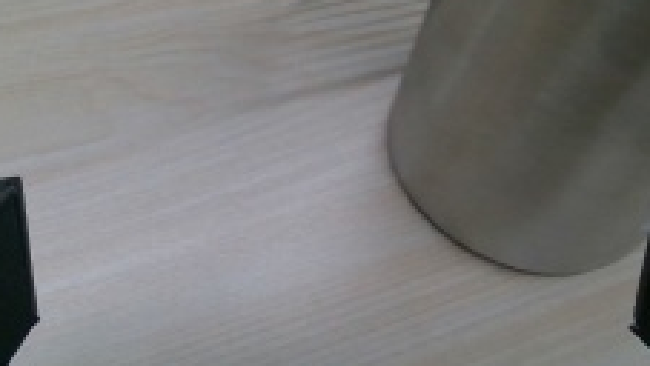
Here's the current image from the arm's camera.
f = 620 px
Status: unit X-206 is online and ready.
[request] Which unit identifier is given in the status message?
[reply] The unit identifier given is X-206.
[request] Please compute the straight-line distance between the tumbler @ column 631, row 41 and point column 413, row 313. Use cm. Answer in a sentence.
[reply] It's about 8.9 centimeters.
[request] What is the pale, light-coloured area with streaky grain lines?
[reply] A wood-grain surface
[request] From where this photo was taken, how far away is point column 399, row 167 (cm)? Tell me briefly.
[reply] Close to 19.5 centimeters.
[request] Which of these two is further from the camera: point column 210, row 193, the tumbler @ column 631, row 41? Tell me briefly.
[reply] Looks like point column 210, row 193.
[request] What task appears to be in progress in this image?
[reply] The gripper appears to be positioned near an object on a surface, possibly to grasp it.
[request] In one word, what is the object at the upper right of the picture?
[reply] Cylinder
